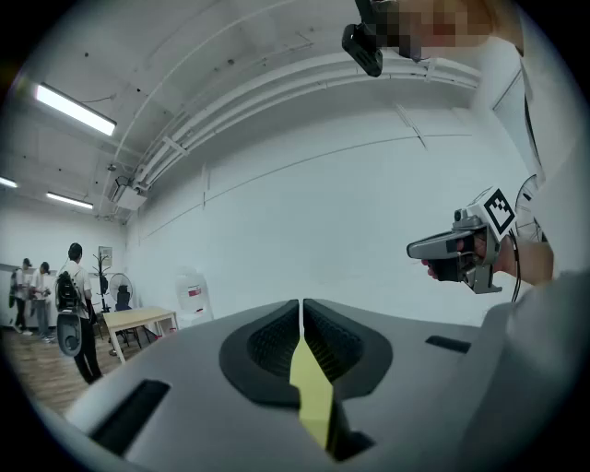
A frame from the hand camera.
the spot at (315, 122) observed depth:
125.9 centimetres
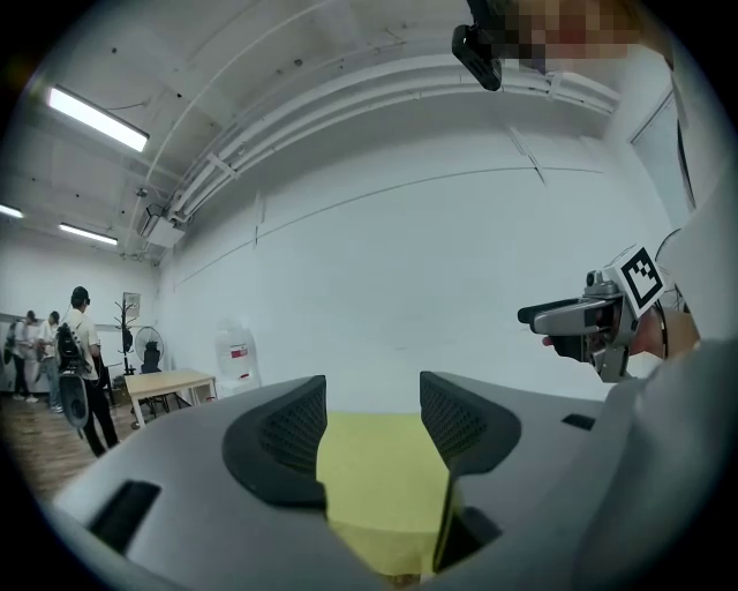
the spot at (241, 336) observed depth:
127.2 centimetres
